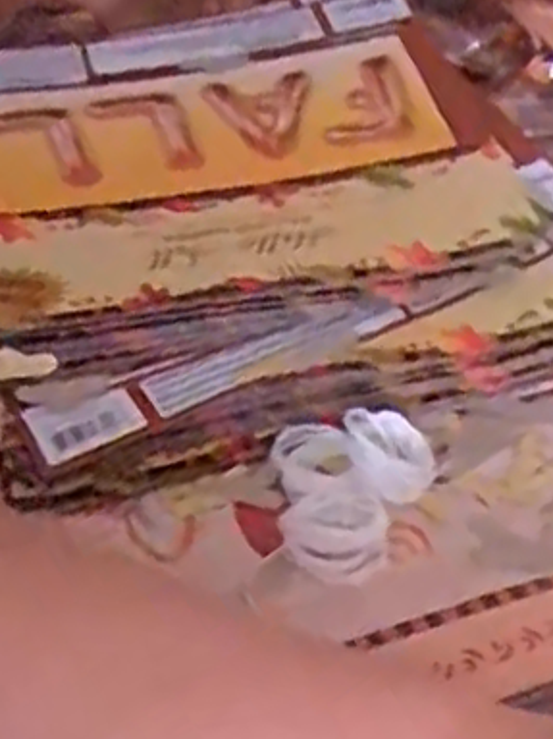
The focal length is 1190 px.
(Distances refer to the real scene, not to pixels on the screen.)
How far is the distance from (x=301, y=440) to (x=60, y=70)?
18.3 centimetres

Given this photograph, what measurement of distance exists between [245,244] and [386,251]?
0.047m

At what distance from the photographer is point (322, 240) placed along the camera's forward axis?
0.406 meters

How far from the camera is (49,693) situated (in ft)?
1.053

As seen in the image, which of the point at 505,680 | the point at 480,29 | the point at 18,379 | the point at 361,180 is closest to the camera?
the point at 505,680

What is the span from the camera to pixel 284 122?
44.4cm

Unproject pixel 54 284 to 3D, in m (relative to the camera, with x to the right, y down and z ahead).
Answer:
(-0.069, -0.026, 0.382)

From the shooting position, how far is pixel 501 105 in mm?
510

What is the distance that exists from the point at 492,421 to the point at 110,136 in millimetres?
168

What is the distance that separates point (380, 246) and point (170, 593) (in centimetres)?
13.6

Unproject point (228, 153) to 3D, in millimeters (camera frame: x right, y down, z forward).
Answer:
(-16, -74, 425)

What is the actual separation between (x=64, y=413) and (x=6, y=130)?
0.126 m

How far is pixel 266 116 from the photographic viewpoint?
44.6 centimetres

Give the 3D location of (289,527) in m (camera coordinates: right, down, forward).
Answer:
(0.004, 0.048, 0.362)

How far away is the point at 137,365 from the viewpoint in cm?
38.1

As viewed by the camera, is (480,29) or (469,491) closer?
(469,491)

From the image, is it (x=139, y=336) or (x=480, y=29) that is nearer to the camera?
(x=139, y=336)

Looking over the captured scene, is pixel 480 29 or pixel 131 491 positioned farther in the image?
pixel 480 29

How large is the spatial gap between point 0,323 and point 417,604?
0.153 m

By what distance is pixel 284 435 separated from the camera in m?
0.385

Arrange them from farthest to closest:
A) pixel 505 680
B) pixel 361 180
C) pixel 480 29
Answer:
1. pixel 480 29
2. pixel 361 180
3. pixel 505 680

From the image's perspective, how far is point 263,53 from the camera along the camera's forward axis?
1.532 ft

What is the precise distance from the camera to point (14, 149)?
438mm
